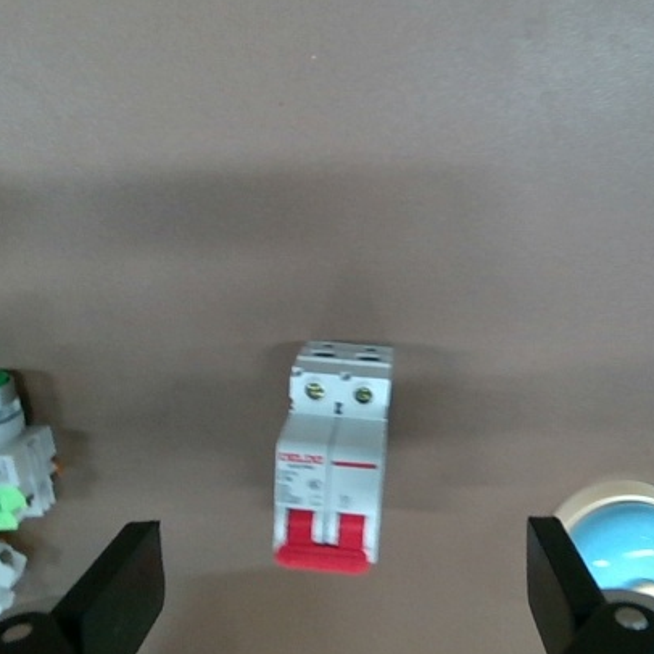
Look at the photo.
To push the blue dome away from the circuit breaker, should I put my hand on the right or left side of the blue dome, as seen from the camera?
left
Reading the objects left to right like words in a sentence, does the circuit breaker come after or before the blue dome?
before
